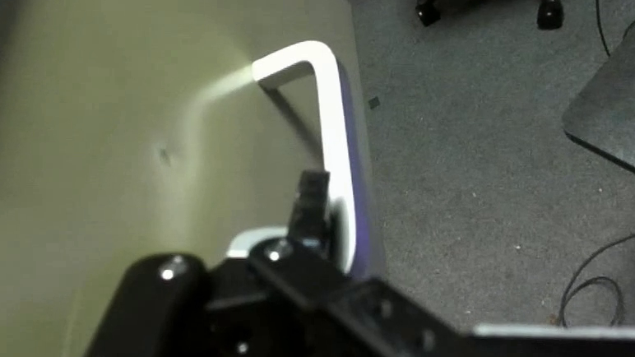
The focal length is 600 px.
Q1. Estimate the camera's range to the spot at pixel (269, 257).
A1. Approximately 0.114 metres.

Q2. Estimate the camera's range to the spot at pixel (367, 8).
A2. Approximately 2.019 metres.

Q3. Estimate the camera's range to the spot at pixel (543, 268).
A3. Approximately 1.318 metres.

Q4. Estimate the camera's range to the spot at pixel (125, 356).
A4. Approximately 0.091 metres.

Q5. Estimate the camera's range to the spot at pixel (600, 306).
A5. Approximately 1.229 metres.

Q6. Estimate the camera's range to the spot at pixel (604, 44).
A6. Approximately 1.471 metres.

